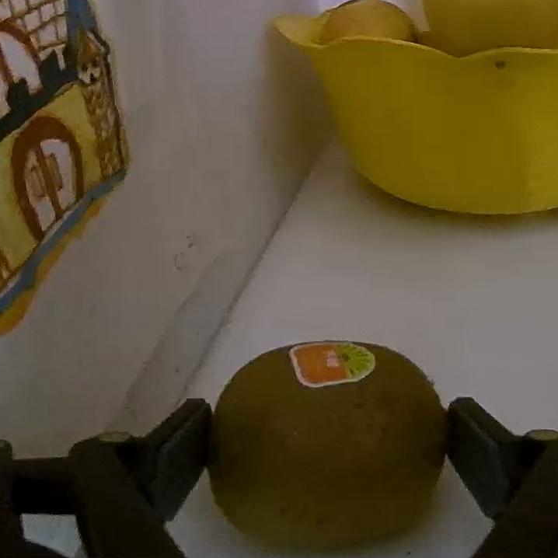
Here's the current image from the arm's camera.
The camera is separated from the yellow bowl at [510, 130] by 22.8cm.
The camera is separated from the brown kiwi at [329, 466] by 12.6cm.
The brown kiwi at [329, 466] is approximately 5.7cm in width.
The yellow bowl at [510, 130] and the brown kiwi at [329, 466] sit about 16.4cm from each other.
